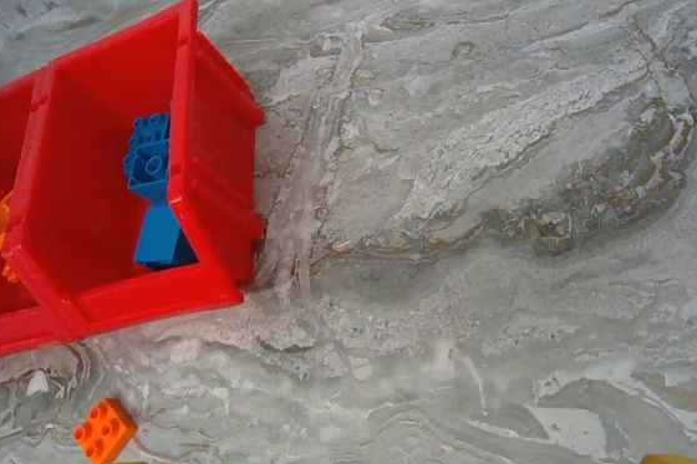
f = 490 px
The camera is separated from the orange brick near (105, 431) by 12 inches.
